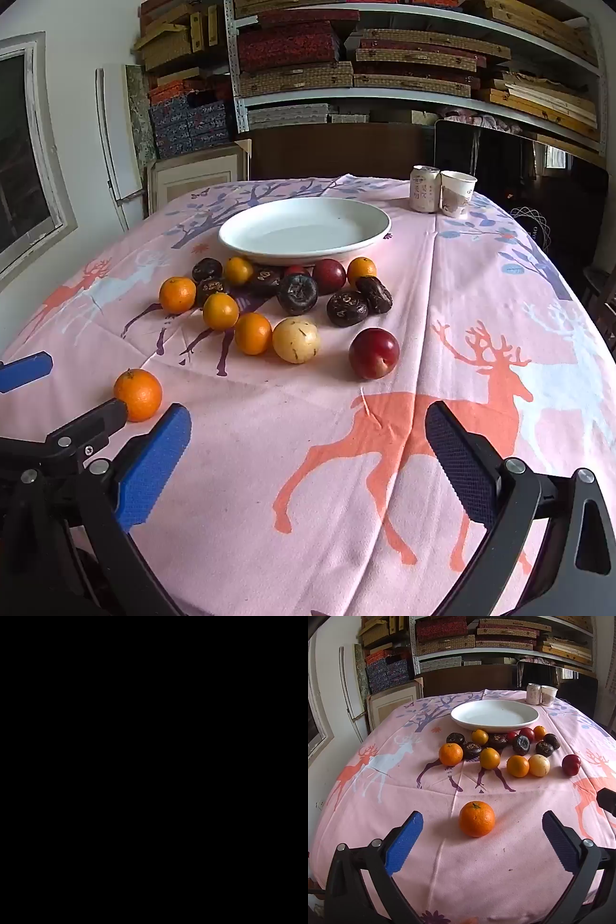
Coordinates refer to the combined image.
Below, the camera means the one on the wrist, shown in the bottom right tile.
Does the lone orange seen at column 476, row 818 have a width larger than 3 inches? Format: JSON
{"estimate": false}
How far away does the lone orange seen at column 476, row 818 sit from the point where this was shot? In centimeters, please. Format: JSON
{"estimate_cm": 15.9}
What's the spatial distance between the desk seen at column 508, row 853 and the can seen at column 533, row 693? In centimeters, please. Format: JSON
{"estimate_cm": 59.2}
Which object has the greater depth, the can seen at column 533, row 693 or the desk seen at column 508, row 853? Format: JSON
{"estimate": "can"}
